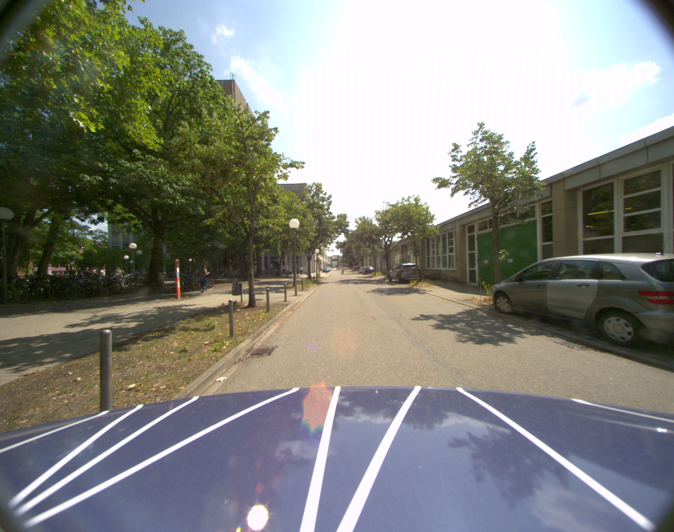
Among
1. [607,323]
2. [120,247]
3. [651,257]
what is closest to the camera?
[607,323]

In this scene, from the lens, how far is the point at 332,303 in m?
10.7

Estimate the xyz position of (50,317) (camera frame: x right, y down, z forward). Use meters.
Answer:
(-9.31, 1.57, 7.65)

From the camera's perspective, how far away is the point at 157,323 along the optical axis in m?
6.69

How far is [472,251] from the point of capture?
16.7 metres

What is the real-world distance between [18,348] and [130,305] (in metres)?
5.46

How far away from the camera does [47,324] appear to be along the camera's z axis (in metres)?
6.58

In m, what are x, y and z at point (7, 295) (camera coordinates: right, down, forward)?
(-13.60, 1.10, 9.73)

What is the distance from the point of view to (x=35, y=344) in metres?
4.91

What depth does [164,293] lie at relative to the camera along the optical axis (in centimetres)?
1455

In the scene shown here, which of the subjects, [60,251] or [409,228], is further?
[60,251]

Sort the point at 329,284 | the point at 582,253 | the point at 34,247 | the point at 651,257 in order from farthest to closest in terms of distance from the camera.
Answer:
1. the point at 34,247
2. the point at 329,284
3. the point at 582,253
4. the point at 651,257

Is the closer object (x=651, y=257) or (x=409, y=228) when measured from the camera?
(x=651, y=257)

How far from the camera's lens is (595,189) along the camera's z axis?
8312mm

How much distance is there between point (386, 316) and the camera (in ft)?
25.7

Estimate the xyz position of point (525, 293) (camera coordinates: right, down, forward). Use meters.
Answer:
(4.72, 0.64, 5.97)

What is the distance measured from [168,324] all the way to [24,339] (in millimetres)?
2551

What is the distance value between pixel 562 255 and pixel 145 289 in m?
23.2

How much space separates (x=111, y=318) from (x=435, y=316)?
1016cm

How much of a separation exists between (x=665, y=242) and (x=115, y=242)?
85.8 m

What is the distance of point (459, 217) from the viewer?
16.5 meters

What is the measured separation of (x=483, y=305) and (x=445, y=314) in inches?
81.8

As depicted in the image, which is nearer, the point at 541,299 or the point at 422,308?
the point at 541,299
